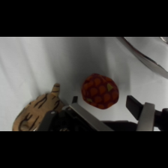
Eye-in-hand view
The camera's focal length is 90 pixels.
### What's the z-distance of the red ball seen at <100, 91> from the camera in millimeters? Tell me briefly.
The camera sees the red ball seen at <100, 91> at a depth of 150 millimetres.

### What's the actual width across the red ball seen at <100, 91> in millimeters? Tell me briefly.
The breadth of the red ball seen at <100, 91> is about 65 millimetres.

